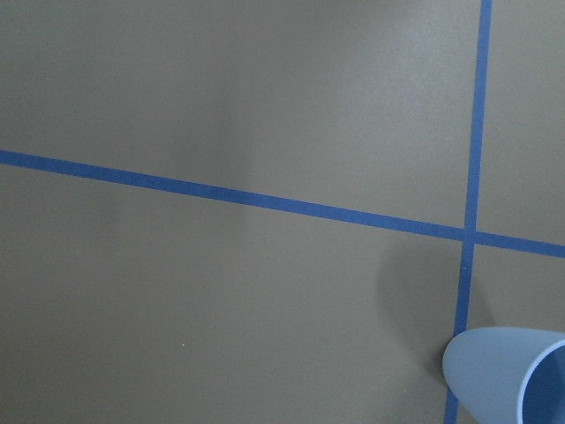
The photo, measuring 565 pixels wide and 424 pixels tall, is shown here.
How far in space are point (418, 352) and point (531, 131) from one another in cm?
20.7

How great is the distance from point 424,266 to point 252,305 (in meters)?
0.14

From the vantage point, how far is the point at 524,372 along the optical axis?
0.21m

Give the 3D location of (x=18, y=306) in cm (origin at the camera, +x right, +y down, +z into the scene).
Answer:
(-18.9, 6.6, 29.1)

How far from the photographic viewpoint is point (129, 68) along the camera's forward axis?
1.039ft

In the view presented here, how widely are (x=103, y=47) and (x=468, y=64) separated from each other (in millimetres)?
296

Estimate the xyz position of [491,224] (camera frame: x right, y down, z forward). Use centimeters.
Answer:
(16.9, 0.8, 33.2)

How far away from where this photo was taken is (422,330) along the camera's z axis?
0.32m

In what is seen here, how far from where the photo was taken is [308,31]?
0.33 metres

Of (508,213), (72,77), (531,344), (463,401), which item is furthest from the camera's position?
(508,213)

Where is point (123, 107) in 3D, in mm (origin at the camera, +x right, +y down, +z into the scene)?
(-122, -82, 313)

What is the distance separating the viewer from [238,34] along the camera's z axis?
1.076 feet

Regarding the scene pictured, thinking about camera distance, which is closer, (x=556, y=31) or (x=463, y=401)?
(x=463, y=401)

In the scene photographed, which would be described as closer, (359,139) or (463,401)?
(463,401)

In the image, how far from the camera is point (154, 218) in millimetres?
307

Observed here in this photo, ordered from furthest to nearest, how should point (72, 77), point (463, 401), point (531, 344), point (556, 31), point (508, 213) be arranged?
point (556, 31), point (508, 213), point (72, 77), point (463, 401), point (531, 344)

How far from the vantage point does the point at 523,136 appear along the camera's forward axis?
0.34 metres

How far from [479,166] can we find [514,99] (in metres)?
0.07

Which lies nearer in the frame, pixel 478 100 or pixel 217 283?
pixel 217 283

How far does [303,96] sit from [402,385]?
9.31 inches

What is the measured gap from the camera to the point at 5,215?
0.30 meters

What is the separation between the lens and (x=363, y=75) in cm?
33.5
